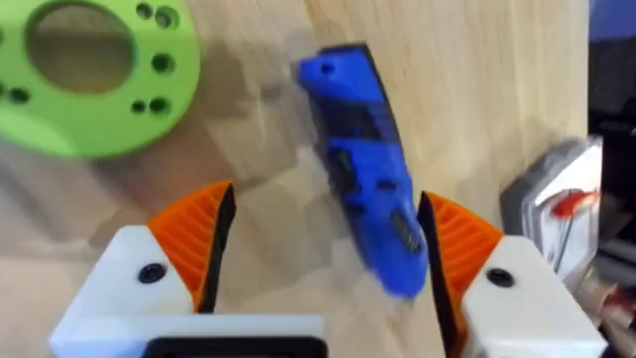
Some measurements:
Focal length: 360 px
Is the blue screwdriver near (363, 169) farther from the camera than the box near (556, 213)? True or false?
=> false
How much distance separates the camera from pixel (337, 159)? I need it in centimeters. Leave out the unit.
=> 22.0
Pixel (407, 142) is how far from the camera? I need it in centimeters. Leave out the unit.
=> 28.4
